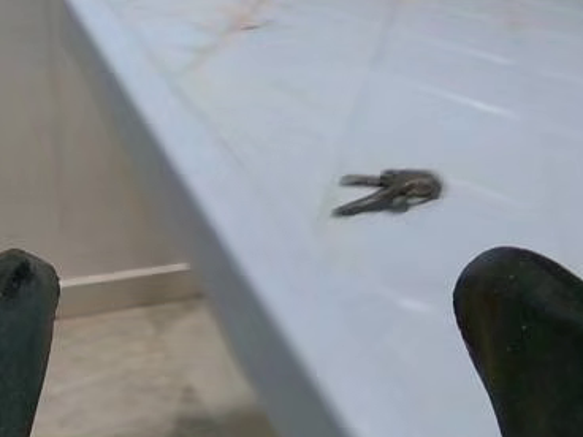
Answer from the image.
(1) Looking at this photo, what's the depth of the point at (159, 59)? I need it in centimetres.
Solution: Roughly 38.5 cm
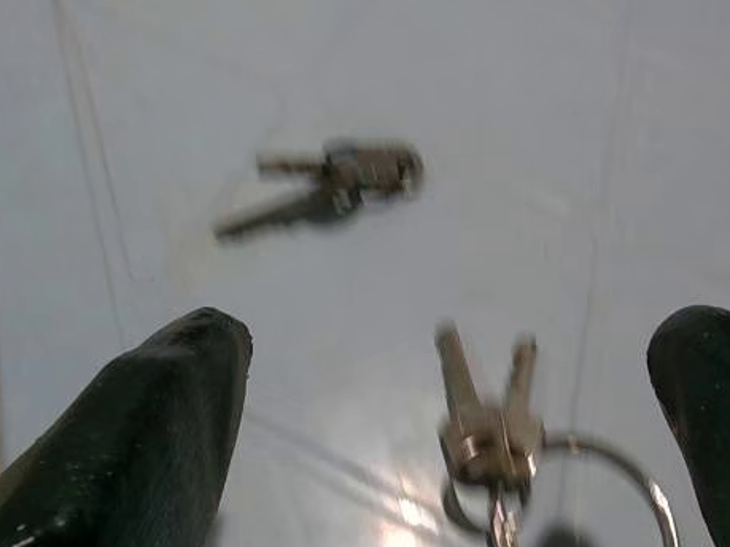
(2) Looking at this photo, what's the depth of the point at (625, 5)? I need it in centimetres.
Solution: Roughly 29.9 cm
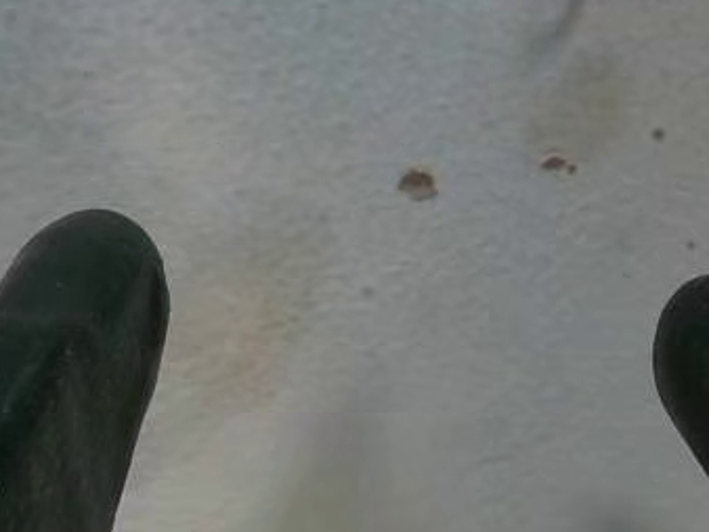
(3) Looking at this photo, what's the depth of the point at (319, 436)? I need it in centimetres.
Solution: Roughly 19.2 cm
